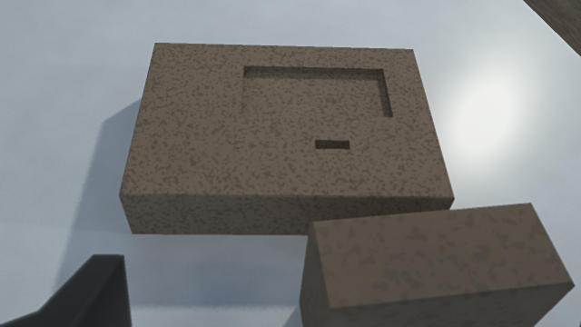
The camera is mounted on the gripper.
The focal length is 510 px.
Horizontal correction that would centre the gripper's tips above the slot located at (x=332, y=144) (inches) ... 2.9 in
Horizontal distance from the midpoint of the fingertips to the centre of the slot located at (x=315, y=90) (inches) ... 4.0 in
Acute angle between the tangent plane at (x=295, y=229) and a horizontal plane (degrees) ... 90 degrees
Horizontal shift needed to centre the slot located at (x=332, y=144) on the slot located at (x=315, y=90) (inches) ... 1.1 in
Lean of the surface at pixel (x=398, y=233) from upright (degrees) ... 90 degrees
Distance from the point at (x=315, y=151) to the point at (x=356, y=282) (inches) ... 2.6 in
